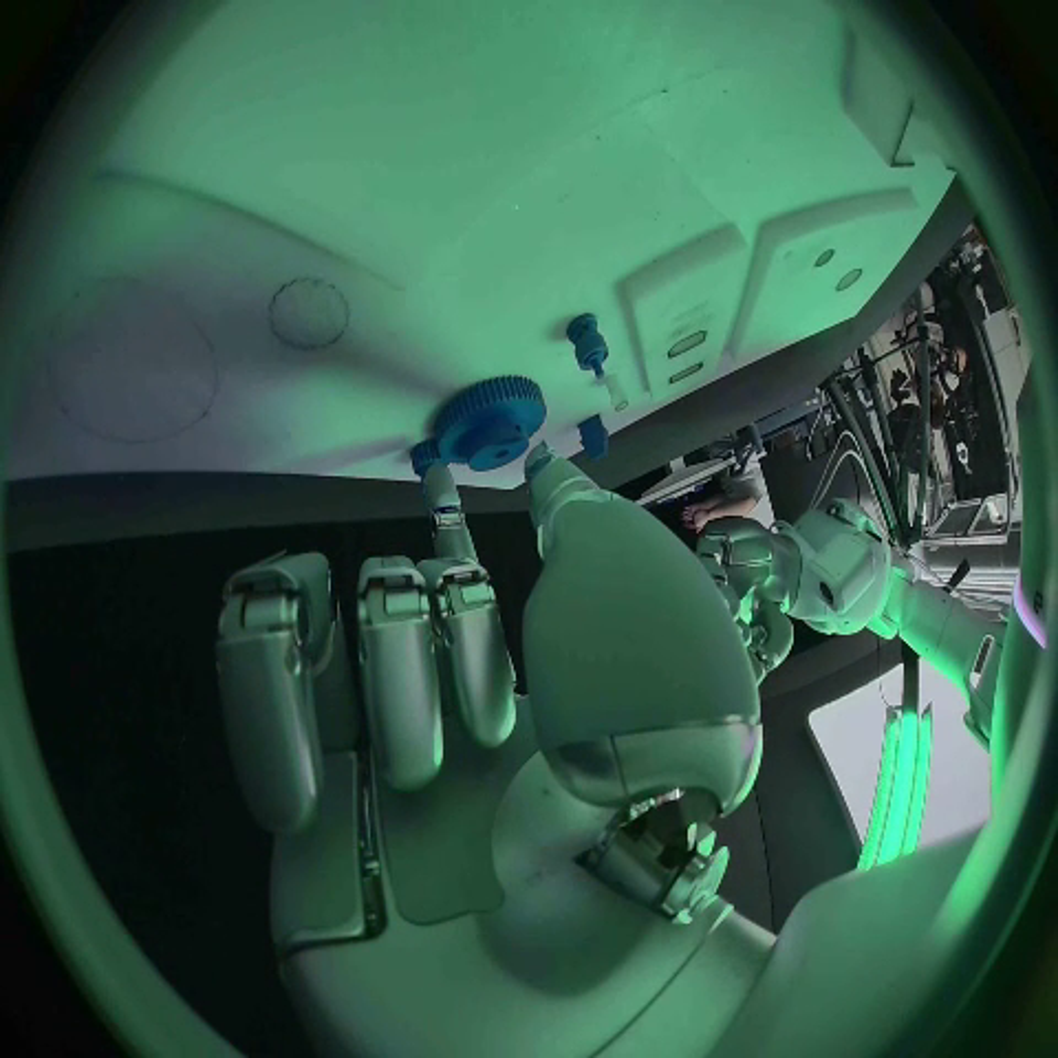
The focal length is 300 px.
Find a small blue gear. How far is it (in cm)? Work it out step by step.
Position in the image: (490, 424)
Edges: (437, 442), (545, 406)
Size in the image = √((545 - 437)² + (442 - 406)²) = 114 px
Actual size ≈ 5.6 cm
Depth = focal length × actual size / size in the image = 300 × 5.6 / 114 = 14.7 cm
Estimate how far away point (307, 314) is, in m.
0.061
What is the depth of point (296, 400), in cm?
8.7
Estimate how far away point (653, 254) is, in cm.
8.3
